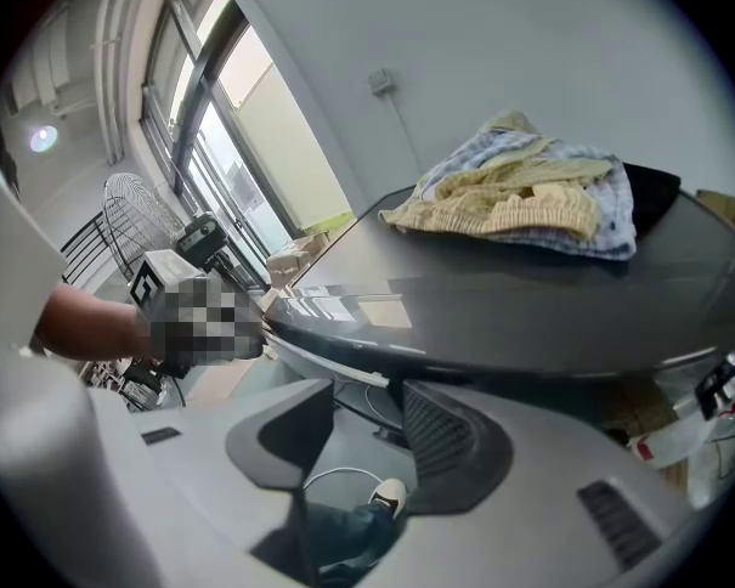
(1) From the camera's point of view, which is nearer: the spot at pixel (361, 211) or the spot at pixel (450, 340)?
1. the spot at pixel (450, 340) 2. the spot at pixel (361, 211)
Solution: 1.
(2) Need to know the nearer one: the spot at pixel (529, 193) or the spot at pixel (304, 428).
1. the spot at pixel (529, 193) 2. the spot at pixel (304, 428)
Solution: 2.
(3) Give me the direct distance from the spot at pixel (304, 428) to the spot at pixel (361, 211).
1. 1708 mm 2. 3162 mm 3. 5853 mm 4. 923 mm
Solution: 4.
